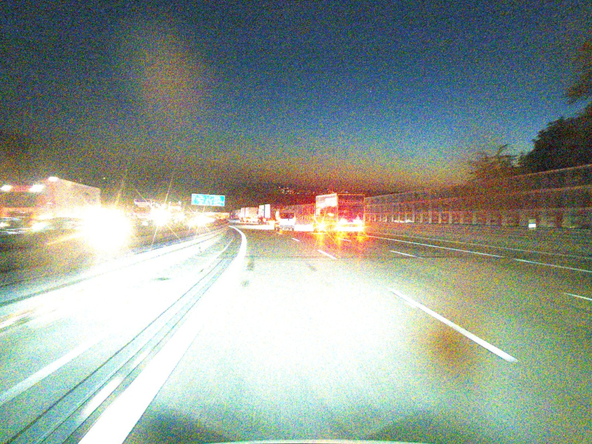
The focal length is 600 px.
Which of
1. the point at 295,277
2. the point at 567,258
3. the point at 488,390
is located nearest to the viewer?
the point at 488,390

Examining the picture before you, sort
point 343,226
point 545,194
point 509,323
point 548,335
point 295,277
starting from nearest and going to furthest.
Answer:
point 548,335 < point 509,323 < point 295,277 < point 545,194 < point 343,226

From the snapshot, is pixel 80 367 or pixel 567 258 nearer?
pixel 80 367

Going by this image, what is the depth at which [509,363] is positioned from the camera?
6.65 metres

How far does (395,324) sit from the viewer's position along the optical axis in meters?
9.18

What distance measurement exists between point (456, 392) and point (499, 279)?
11765mm

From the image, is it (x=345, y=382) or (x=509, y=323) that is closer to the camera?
(x=345, y=382)

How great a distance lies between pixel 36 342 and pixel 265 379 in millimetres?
2871

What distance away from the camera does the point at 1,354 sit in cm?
619

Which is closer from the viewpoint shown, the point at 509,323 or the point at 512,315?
the point at 509,323

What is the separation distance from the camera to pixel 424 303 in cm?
1153

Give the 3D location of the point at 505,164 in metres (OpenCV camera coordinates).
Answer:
(21.47, -5.61, 61.15)

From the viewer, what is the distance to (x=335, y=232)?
56171 mm

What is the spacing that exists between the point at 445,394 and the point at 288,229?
6454 cm

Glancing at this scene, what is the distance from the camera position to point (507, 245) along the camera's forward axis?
36954 millimetres

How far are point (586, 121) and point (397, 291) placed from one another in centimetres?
3842

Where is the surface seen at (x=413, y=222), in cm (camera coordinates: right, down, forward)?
(1135, 9, 5758)

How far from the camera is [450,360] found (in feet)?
22.3

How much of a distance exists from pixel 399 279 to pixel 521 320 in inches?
279

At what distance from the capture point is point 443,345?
25.2 ft

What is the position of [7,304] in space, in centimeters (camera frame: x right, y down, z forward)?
(-292, 79, 604)

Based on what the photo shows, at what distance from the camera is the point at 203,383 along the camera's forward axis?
580cm

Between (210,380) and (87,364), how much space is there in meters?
1.53
